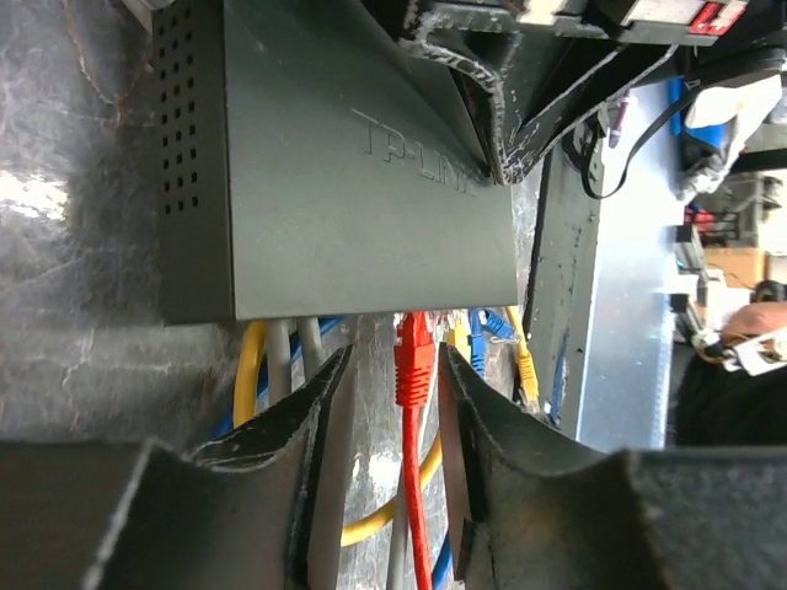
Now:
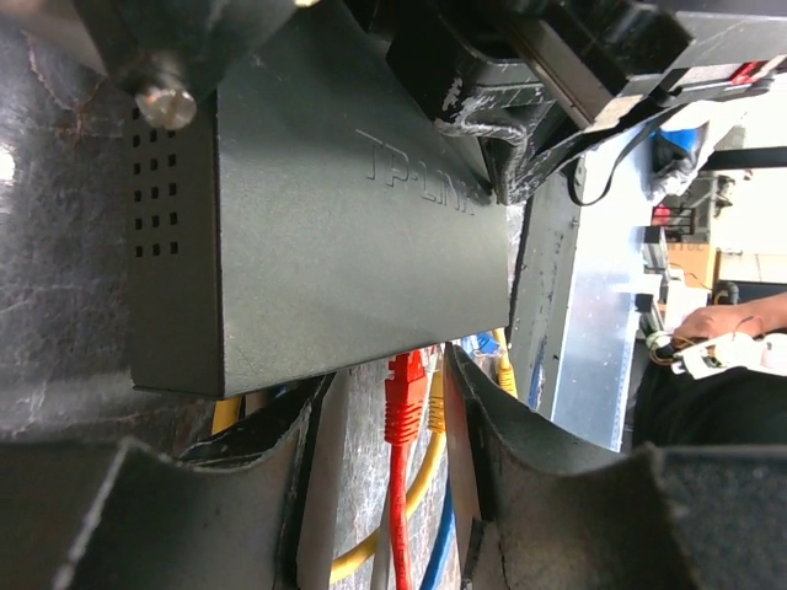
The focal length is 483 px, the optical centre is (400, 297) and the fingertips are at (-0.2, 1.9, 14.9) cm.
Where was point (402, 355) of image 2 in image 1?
[407, 319]
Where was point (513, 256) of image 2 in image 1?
[528, 247]
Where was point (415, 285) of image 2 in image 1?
[413, 253]
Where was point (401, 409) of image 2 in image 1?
[410, 373]
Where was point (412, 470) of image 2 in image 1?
[424, 439]
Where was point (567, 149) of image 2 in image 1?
[557, 122]
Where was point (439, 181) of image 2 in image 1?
[437, 161]
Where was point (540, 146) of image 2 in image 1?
[527, 115]
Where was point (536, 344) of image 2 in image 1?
[558, 336]
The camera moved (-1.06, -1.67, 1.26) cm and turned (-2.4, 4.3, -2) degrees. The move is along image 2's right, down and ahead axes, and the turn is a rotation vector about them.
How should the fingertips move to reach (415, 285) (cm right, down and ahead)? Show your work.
Same point in image 1: (413, 253)
Lens distortion: small
With the camera's turn undone = (413, 253) rotated by (2.4, -4.3, 2) degrees = (379, 232)
Shift in y = 232 - 285 = -53 px
Pixels from centre = 232 - 297 = -65 px
Depth = (focal length × move down - pixels from centre × move ahead) / shift = (483 × (-1.67) - (-65) × 1.26) / (-53) = (-806.61 - (-81.9)) / (-53) = -724.71 / (-53) = 13.7 cm
Right of the camera = (x - centre x) × depth / focal length = (415 - 400) × 13.7 / 483 = 0.4 cm
Down from the camera = (y - centre y) × depth / focal length = (285 - 297) × 13.7 / 483 = -0.3 cm
Offset = (right, down, depth) - fingertips = (0.4, -0.3, 13.7) - (-0.2, 1.9, 14.9) = (0.6, -2.2, -1.2) cm
Between the fingers? no
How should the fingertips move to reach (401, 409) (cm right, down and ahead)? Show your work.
Same point in image 1: (410, 373)
Lens distortion: small
With the camera's turn undone = (410, 373) rotated by (2.4, -4.3, 2) degrees = (371, 352)
Shift in y = 352 - 409 = -57 px
Pixels from centre = 352 - 297 = 55 px
Depth = (focal length × move down - pixels from centre × move ahead) / shift = (483 × (-1.67) - 55 × 1.26) / (-57) = (-806.61 - 69.3) / (-57) = -875.91 / (-57) = 15.4 cm
Right of the camera = (x - centre x) × depth / focal length = (401 - 400) × 15.4 / 483 = 0.0 cm
Down from the camera = (y - centre y) × depth / focal length = (409 - 297) × 15.4 / 483 = 3.6 cm
Offset = (right, down, depth) - fingertips = (0.0, 3.6, 15.4) - (-0.2, 1.9, 14.9) = (0.2, 1.7, 0.5) cm
Between the fingers? maybe
